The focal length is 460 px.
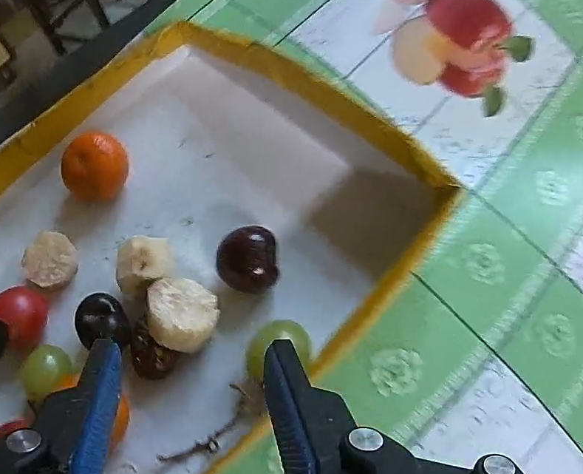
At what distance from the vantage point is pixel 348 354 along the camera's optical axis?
197 mm

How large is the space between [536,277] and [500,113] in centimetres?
9.7

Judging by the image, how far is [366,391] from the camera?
189 millimetres

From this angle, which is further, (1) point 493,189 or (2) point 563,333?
(1) point 493,189

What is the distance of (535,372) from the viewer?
18.5 cm

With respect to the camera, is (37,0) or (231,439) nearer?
(231,439)

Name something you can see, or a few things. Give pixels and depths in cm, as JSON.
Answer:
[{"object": "fruit-print tablecloth", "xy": [551, 172], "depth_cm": 23.0}, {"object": "date", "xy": [152, 355], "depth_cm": 18.0}]

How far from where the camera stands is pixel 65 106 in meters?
0.220

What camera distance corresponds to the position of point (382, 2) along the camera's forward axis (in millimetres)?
258

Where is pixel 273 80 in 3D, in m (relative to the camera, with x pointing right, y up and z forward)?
(-0.007, 0.080, 0.225)

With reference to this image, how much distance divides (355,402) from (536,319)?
0.318 feet

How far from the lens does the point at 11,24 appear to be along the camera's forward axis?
59.13 inches

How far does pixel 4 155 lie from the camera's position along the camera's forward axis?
207mm

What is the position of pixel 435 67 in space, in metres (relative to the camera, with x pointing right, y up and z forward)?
(0.089, 0.097, 0.248)

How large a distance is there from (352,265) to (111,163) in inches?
5.00

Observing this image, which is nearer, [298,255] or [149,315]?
[149,315]

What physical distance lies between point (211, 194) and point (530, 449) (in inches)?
7.88

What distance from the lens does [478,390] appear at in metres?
0.184
